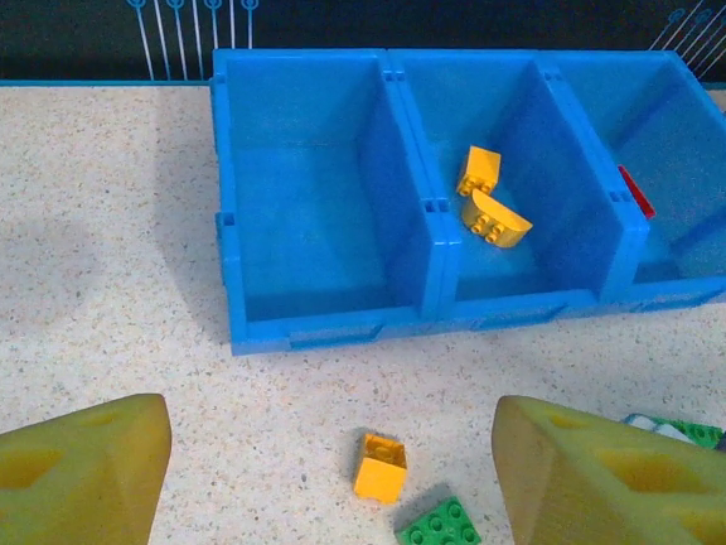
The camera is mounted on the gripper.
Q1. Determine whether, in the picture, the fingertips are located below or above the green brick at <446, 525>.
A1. The fingertips appear above the green brick at <446, 525> in the picture.

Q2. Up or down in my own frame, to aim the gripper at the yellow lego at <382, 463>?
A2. You'd move down.

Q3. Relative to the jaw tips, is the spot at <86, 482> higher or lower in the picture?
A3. The spot at <86, 482> is lower in the picture.

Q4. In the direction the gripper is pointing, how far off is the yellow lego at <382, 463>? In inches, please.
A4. The yellow lego at <382, 463>: 6.4 in.

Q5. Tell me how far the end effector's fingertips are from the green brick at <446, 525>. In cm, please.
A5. Something like 29.9 cm.

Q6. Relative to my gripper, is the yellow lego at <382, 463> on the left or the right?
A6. It's right for the yellow lego at <382, 463>.

